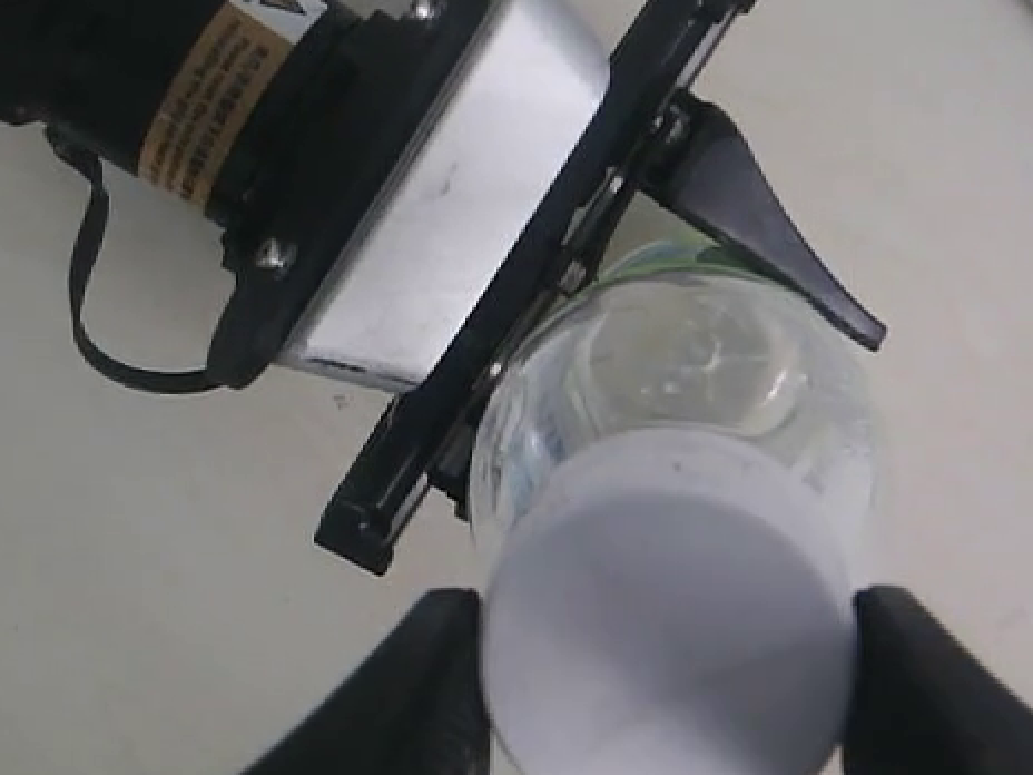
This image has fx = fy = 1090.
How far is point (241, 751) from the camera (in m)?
0.348
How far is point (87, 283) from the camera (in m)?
0.341
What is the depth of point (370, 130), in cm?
18.3
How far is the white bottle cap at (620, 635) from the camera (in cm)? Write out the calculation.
Real size ≈ 3.5 cm
Opposite edges: (484, 635), (856, 635)
Apparent size = 856 − 484 = 372 px
Depth = focal length × real size / apparent size = 1090 × 3.5 / 372 = 10.3 cm
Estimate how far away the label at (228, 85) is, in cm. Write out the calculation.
Real size ≈ 1.7 cm
Opposite edges: (187, 60), (257, 104)
Apparent size = √((257 − 187)² + (104 − 60)²) = 83 px
Depth = focal length × real size / apparent size = 1090 × 1.7 / 83 = 22.3 cm
